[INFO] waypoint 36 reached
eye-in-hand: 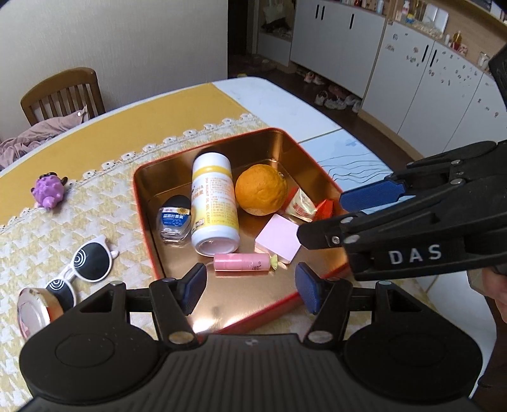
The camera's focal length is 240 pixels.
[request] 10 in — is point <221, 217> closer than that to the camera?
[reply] yes
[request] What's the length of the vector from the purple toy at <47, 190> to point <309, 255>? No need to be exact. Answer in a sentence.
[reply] The segment joining the purple toy at <47, 190> and point <309, 255> has a length of 14 in.
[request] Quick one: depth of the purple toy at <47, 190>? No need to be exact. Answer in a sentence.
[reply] The purple toy at <47, 190> has a depth from the camera of 9 in.
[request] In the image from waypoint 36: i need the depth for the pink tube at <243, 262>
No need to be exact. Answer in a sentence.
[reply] The estimated depth of the pink tube at <243, 262> from the camera is 8 in.
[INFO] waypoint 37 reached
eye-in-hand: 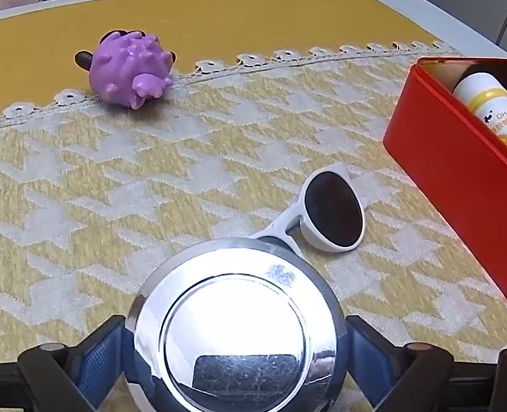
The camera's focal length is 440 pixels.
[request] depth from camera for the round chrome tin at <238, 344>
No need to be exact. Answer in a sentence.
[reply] From the lens, the round chrome tin at <238, 344> is about 5 in away.
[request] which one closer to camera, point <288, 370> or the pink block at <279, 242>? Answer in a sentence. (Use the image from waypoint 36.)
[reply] Point <288, 370> and the pink block at <279, 242> differ in depth, and the closer of them is point <288, 370>.
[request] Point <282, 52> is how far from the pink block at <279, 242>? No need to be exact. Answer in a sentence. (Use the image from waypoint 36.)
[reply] The Euclidean distance from the pink block at <279, 242> to point <282, 52> measures 108 in.
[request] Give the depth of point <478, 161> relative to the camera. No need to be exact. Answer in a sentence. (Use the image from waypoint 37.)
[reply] Point <478, 161> has a depth from the camera of 9 in.
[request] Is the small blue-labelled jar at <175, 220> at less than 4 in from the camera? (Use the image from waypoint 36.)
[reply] no
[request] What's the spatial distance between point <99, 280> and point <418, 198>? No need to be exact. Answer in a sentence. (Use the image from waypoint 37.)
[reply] The 3D distance between point <99, 280> and point <418, 198> comes to 7 in.
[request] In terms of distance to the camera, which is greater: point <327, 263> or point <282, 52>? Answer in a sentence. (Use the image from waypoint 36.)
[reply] Given point <327, 263> and point <282, 52>, the farther one from the lens is point <282, 52>.
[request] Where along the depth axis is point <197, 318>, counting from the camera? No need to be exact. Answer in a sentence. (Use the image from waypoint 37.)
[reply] The z-distance from the camera to point <197, 318> is 5 in.
